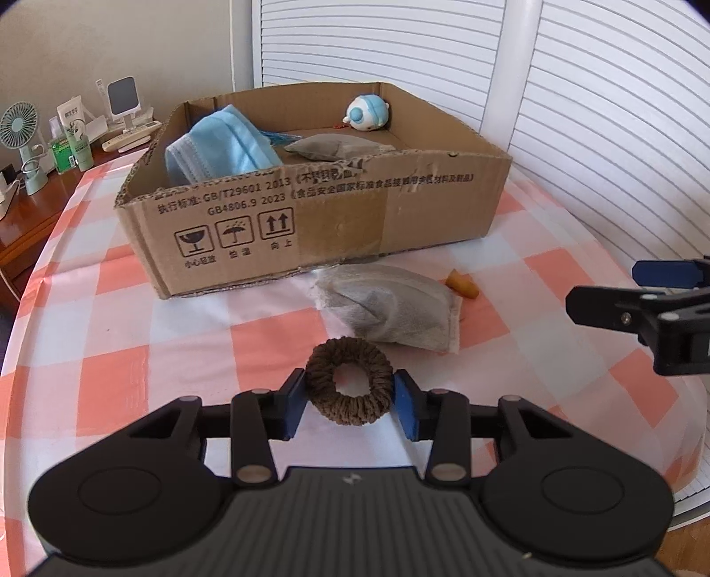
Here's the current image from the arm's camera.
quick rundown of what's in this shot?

A black gripper has a brown ring between its fingers over a checked tablecloth, with a grey-white packet and an open cardboard box holding a blue mask and a small toy behind it.

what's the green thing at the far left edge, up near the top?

It's a small green desk fan.

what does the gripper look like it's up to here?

It seems to be picking up a brown fabric ring, probably to put it in the cardboard box with the other items.

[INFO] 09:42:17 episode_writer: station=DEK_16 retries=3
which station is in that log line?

The station is DEK_16.

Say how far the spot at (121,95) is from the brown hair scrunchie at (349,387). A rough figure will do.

72 centimeters

